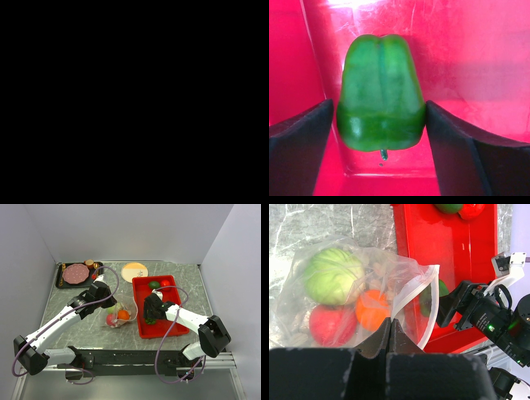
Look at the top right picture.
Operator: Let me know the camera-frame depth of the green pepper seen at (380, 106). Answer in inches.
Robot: 4.8
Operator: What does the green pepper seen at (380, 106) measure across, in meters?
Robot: 0.057
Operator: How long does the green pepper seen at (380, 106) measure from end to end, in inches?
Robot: 3.2
